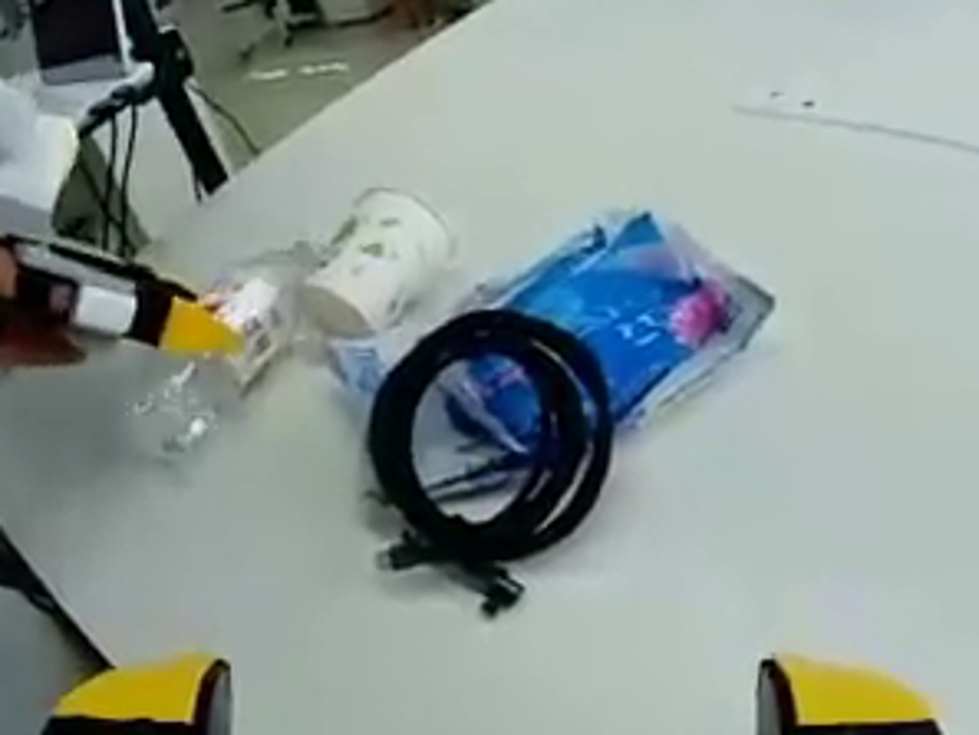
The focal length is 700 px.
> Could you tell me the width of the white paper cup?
approximately 5.5 centimeters
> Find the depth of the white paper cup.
approximately 39.1 centimeters
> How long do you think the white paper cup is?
approximately 9.2 centimeters
